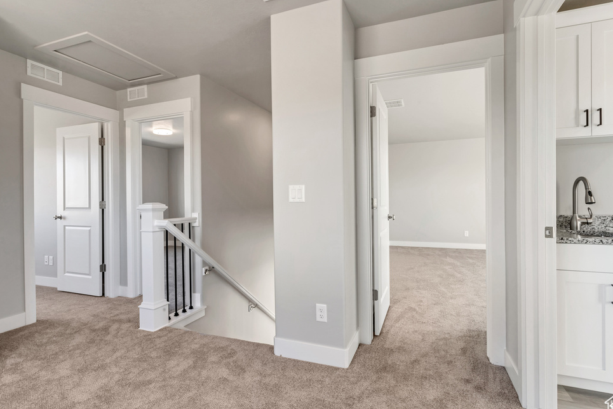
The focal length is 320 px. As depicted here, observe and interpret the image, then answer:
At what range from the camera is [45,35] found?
2.53m

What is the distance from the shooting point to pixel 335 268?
6.87 ft

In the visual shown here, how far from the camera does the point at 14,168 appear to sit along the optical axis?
2.81 meters

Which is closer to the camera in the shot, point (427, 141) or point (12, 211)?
point (12, 211)

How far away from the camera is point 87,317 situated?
2.98m

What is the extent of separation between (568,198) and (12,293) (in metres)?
4.35

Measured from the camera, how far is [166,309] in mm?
2756

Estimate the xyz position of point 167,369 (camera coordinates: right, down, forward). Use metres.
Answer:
(-0.87, 1.04, 2.03)

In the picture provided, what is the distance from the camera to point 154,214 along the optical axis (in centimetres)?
267

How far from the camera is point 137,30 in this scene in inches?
97.5

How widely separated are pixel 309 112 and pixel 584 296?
1900 millimetres

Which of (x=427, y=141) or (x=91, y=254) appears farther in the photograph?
(x=427, y=141)

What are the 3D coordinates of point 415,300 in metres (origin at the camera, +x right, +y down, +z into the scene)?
(1.16, 1.02, 3.43)

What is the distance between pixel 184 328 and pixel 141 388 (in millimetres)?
1172

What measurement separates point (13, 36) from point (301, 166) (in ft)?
8.25

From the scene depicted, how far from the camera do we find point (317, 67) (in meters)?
2.12

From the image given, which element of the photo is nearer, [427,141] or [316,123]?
[316,123]

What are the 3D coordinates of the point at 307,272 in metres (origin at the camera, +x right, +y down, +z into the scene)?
(0.01, 0.46, 2.18)

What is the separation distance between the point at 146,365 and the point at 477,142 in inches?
283

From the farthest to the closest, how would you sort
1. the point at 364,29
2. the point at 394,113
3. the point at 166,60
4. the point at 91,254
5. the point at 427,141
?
the point at 427,141
the point at 394,113
the point at 91,254
the point at 166,60
the point at 364,29

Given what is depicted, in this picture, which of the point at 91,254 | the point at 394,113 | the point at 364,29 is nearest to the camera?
the point at 364,29

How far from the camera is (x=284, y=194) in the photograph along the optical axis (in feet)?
7.35

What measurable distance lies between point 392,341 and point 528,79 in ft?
6.26
